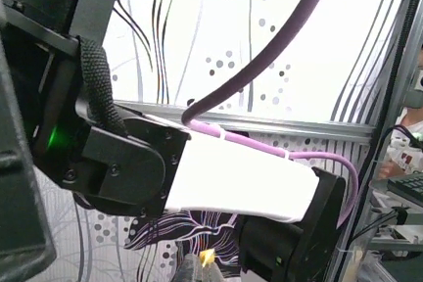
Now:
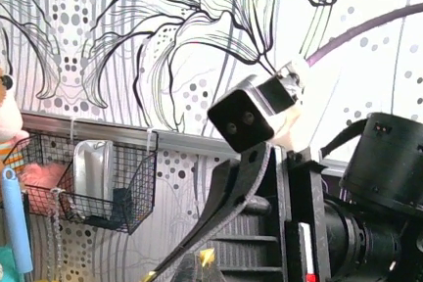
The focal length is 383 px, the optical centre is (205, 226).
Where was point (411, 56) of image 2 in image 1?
[263, 3]
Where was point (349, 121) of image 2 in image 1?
[213, 72]
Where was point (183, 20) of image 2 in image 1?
out of view
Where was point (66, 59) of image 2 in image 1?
out of view
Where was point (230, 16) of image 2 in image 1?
out of view
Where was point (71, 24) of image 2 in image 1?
out of view
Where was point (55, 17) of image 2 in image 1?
out of view
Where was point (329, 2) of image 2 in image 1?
out of view
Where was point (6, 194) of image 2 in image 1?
out of view
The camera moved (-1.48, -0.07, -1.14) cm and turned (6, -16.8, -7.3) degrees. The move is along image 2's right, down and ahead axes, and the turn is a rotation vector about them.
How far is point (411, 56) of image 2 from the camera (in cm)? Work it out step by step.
Match in image 1: (263, 3)
Lens distortion: small
Without the rotation = (263, 3) rotated by (-6, 16.8, 7.3) degrees = (408, 51)
Parallax in y = 51 - 56 = -5 px, too small to triangulate
Depth by eye ≈ 59.7 cm
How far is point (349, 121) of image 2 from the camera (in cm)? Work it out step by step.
Match in image 1: (213, 72)
Lens distortion: small
Without the rotation = (213, 72) rotated by (-6, 16.8, 7.3) degrees = (345, 119)
Parallax in x = 345 - 349 = -4 px, too small to triangulate
Depth by eye ≈ 65.4 cm
